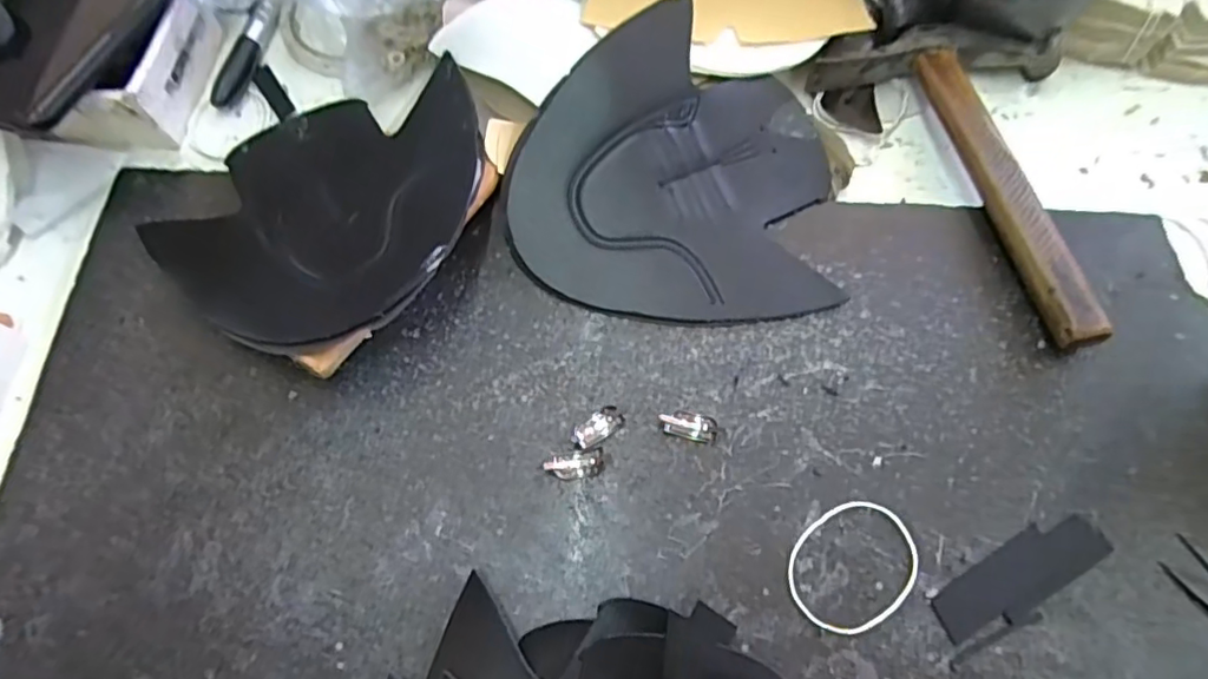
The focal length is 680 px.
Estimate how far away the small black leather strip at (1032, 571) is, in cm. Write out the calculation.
Edge pixels: (945, 631), (1094, 526)
True size ≈ 8.1 cm
Size in the image = √((1094 − 945)² + (631 − 526)²) = 182 px
Depth = focal length × true size / size in the image = 680 × 8.1 / 182 = 30.3 cm
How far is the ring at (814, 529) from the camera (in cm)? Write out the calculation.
Edge pixels: (852, 500), (852, 635)
True size ≈ 6.0 cm
Size in the image = 635 − 500 = 135 px
Depth = focal length × true size / size in the image = 680 × 6.0 / 135 = 30.2 cm
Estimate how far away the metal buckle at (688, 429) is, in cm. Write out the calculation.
Edge pixels: (657, 418), (718, 433)
True size ≈ 3.0 cm
Size in the image = √((718 − 657)² + (433 − 418)²) = 63 px
Depth = focal length × true size / size in the image = 680 × 3.0 / 63 = 32.4 cm
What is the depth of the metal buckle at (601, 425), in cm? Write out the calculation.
Edge pixels: (574, 445), (619, 411)
True size ≈ 2.8 cm
Size in the image = √((619 − 574)² + (445 − 411)²) = 56 px
Depth = focal length × true size / size in the image = 680 × 2.8 / 56 = 34.0 cm
